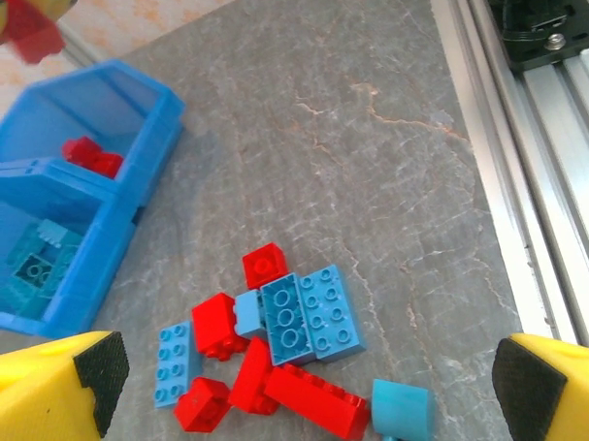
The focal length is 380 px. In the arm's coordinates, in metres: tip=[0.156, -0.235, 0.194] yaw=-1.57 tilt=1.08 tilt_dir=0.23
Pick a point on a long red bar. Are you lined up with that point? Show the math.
Long red bar: at (315, 402)
Spot straight below the gripper: (427, 410)
Gap right in the image ≈ -0.067 m
Gap up in the image ≈ 0.007 m
Image right, in the arm's axes = (cos(yaw), sin(yaw)) = (cos(-1.57), sin(-1.57)) = (0.001, -1.000)
Image up, in the arm's axes = (-sin(yaw), cos(yaw)) = (1.000, 0.001)
Move = gap right * image right + gap up * image up = -0.067 * (0.001, -1.000) + 0.007 * (1.000, 0.001) = (0.007, 0.067) m
New position = tip + move = (0.156, -0.235) + (0.007, 0.067) = (0.163, -0.168) m
Length of the move = sqrt(0.007^2 + 0.067^2) = 0.067 m
Lined up (within 0.02 m)? 0.067 >= 0.02, so no
